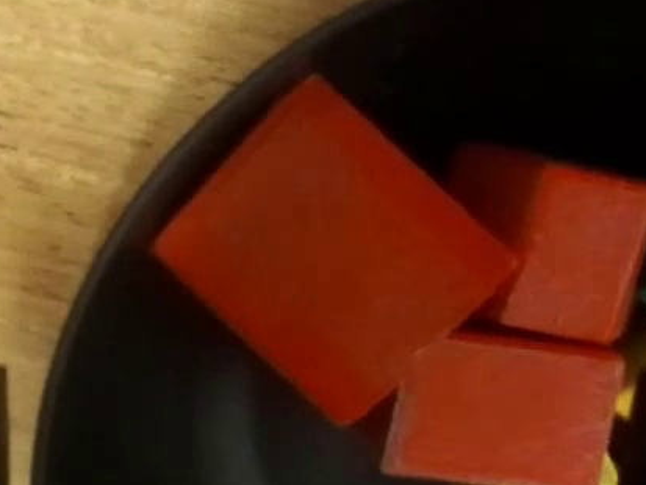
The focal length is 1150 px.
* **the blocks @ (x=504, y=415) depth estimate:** 8.0 inches
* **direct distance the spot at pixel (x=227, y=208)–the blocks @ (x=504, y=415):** 2.3 inches
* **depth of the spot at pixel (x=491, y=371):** 7.9 inches
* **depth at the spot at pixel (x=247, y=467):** 9.3 inches
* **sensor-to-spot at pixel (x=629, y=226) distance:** 8.0 inches
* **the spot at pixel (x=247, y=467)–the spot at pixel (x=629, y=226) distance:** 3.5 inches
